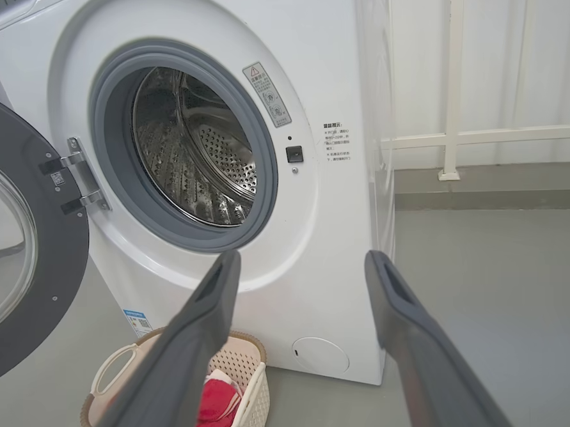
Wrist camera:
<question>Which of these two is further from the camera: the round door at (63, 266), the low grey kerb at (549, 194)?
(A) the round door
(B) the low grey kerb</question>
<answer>(B)</answer>
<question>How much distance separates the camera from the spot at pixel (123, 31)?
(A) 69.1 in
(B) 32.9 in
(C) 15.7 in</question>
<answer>(C)</answer>
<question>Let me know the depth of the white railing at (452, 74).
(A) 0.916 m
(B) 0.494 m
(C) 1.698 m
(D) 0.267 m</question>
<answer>(A)</answer>
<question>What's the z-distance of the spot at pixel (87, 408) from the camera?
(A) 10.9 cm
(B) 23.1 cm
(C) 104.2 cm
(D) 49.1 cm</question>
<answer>(D)</answer>
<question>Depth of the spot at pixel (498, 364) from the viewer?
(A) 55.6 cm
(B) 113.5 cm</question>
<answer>(A)</answer>
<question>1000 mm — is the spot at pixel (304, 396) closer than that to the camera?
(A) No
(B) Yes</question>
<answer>(B)</answer>
